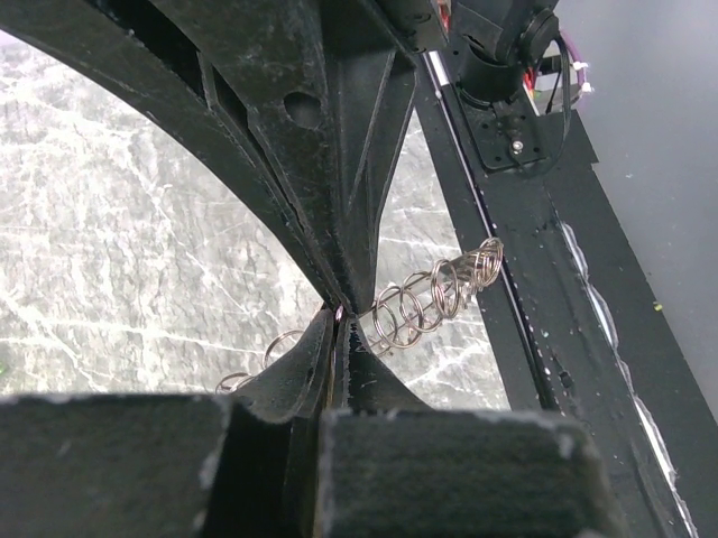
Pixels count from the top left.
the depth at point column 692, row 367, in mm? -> 370
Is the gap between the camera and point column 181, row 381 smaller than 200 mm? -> nope
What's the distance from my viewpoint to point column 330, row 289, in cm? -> 13
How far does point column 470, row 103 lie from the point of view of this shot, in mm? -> 459
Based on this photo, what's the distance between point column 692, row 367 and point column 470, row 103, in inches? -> 13
